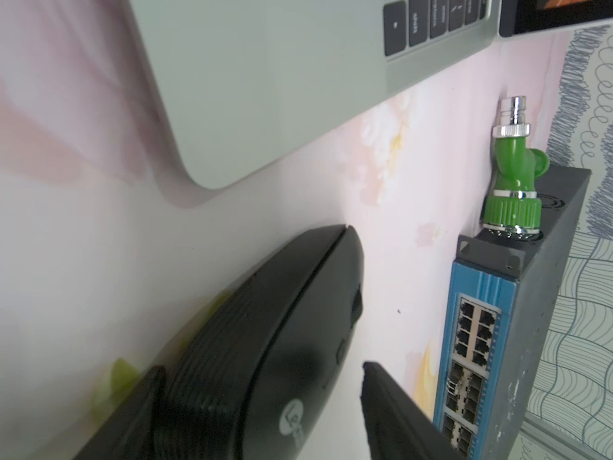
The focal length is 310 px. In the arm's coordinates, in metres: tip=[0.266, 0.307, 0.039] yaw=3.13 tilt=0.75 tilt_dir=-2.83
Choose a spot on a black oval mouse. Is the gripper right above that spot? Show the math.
Black oval mouse: pixel (255, 342)
Going straight down, the gripper lands at: (264, 382)
Gap right in the picture ≈ -0.008 m
Gap up in the picture ≈ 0.019 m
Picture right, in the arm's axes = (cos(yaw), sin(yaw)) = (cos(3.13), sin(3.13)) = (-1.000, 0.012)
Picture up, in the arm's axes = (-sin(yaw), cos(yaw)) = (-0.012, -1.000)
Move = gap right × picture right + gap up × picture up = -0.008 × (-1.000, 0.012) + 0.019 × (-0.012, -1.000) = (0.008, -0.019) m
Target = tip + move = (0.266, 0.307) + (0.008, -0.019) = (0.274, 0.288) m
Distance to move = √(0.008² + (-0.019)²) = 0.021 m
Lined up (within 0.02 m)? 0.021 ≥ 0.02, so no
